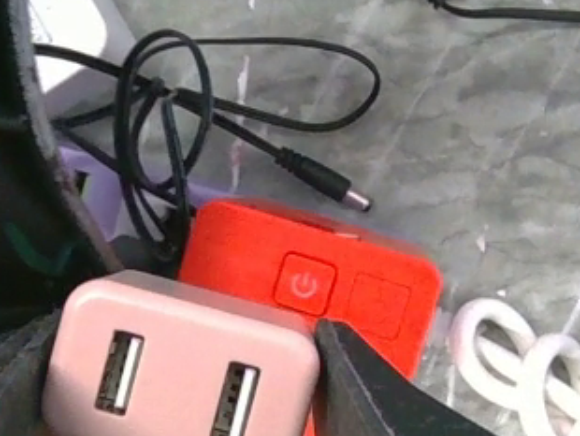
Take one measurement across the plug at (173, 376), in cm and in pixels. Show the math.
Physical size ≈ 3.9 cm
Opposite edges: (55, 343), (308, 414)
Size in the image = √((308 - 55)² + (414 - 343)²) = 263 px
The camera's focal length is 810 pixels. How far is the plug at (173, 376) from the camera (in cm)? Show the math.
Distance = focal length × physical size / size in the image = 810 × 3.9 / 263 = 12.0 cm
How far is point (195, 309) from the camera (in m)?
0.121
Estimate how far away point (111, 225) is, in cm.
25.8
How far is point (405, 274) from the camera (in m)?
0.184
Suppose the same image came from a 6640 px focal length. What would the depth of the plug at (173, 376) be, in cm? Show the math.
Distance = focal length × physical size / size in the image = 6640 × 3.9 / 263 = 98.5 cm
